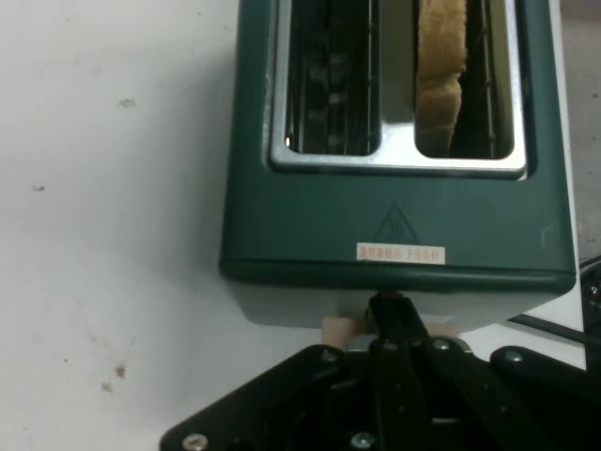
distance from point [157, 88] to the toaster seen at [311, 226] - 23.2 centimeters
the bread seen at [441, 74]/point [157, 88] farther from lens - point [157, 88]
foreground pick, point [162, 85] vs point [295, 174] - point [295, 174]
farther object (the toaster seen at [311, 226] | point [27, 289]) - point [27, 289]
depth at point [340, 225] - 20.4 centimeters
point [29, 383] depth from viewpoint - 34.0 centimeters
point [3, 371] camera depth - 34.2 centimeters
